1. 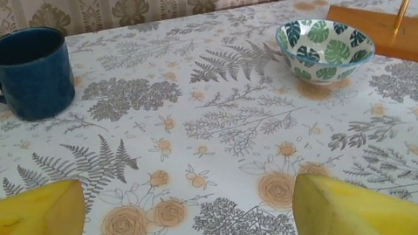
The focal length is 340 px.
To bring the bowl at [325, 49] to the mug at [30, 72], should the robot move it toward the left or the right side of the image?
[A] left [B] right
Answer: [A]
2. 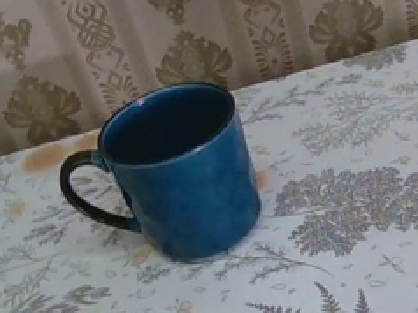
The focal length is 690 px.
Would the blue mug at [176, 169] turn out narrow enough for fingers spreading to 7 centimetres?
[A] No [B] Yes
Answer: [A]
